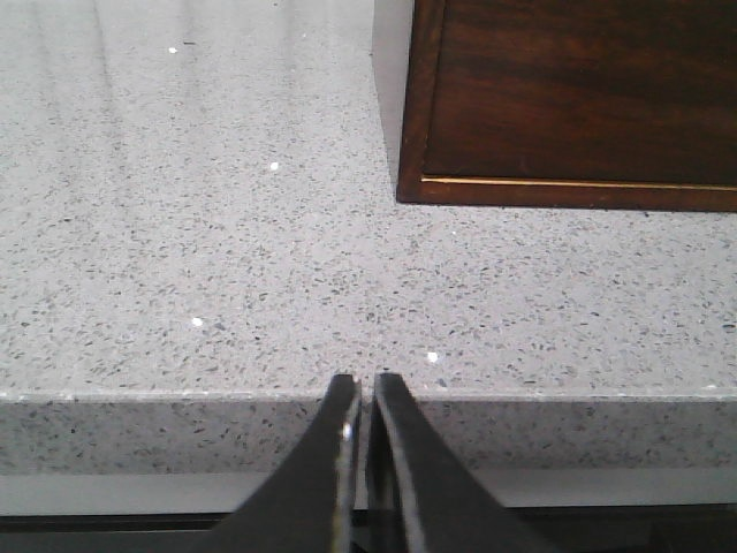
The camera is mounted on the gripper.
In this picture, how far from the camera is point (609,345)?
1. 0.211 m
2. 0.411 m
1. 0.211 m
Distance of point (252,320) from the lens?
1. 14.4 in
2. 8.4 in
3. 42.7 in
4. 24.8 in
2. 8.4 in
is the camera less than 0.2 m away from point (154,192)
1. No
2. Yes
1. No
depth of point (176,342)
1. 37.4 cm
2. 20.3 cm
2. 20.3 cm
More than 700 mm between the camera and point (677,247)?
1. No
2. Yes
1. No
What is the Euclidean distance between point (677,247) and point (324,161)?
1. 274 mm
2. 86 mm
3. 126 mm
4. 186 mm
4. 186 mm
